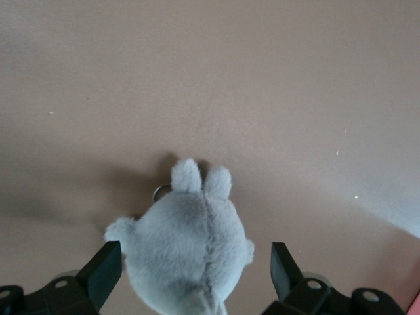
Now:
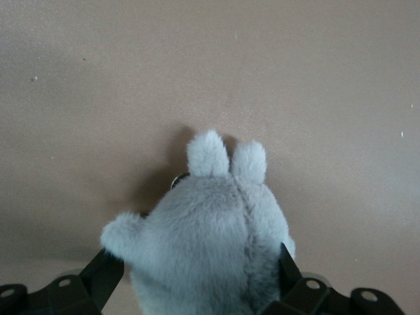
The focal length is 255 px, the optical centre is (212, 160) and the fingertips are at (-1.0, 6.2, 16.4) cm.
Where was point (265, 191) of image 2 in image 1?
[228, 205]
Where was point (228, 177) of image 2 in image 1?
[200, 193]
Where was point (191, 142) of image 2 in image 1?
[174, 166]
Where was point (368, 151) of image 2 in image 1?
[309, 166]
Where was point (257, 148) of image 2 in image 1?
[224, 173]
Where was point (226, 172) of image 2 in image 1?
[198, 189]
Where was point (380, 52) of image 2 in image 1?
[319, 90]
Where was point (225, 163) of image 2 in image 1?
[198, 183]
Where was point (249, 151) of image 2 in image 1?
[217, 175]
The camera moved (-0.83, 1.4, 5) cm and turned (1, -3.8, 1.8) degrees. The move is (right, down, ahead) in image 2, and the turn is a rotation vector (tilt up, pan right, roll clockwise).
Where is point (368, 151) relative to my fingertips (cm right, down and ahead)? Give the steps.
Same point in image 1: (309, 166)
Lens distortion: small
Corrected for the turn = (309, 166) rotated by (-1, 3.8, -1.8) degrees = (329, 167)
Parallax in x = 329 - 368 = -39 px
Pixels from centre = 329 - 212 = 117 px
Depth = (focal length * move right - pixels from centre * move ahead) / parallax = (255 * (-0.83) - 117 * 5) / (-39) = (-211.65 - 585) / (-39) = -796.65 / (-39) = 20.4 cm
Right of the camera = (x - centre x) * depth / focal length = (368 - 212) * 20.4 / 255 = 12.5 cm
Down from the camera = (y - centre y) * depth / focal length = (151 - 160) * 20.4 / 255 = -0.7 cm
Offset = (right, down, depth) - fingertips = (12.5, -0.7, 20.4) - (-1.0, 6.2, 16.4) = (13.5, -6.9, 4.0) cm
Is that point where the fingertips would close? no
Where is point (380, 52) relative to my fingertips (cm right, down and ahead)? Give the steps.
Same point in image 1: (319, 90)
Lens distortion: small
Corrected for the turn = (319, 90) rotated by (-1, 3.8, -1.8) degrees = (337, 89)
Parallax in x = 337 - 380 = -43 px
Pixels from centre = 337 - 212 = 125 px
Depth = (focal length * move right - pixels from centre * move ahead) / parallax = (255 * (-0.83) - 125 * 5) / (-43) = (-211.65 - 625) / (-43) = -836.65 / (-43) = 19.5 cm
Right of the camera ~ 13.1 cm
Down from the camera ~ -8.4 cm
Offset = (right, down, depth) - fingertips = (13.1, -8.4, 19.5) - (-1.0, 6.2, 16.4) = (14.1, -14.6, 3.1) cm
Is that point where the fingertips would close? no
